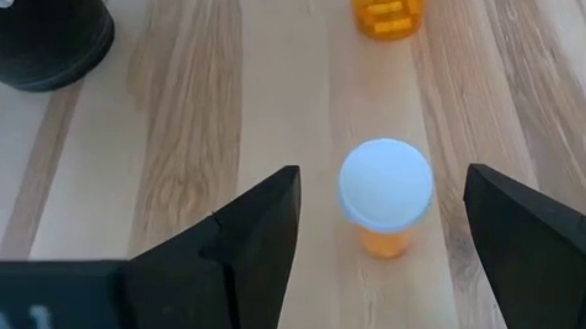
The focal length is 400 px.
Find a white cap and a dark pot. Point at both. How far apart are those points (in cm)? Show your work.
White cap: at (384, 197), depth ≈ 11.0 cm
Dark pot: at (22, 1), depth ≈ 16.8 cm
Gap across the image ≈ 16.5 cm
Depth gap = 16.8 − 11.0 = 5.8 cm
Straight-line distance = √(gap across the image² + depth gap²) = √(16.5² + 5.8²) = 17.5 cm
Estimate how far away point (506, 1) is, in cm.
22.0
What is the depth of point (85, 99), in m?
0.211
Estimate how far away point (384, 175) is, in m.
0.112
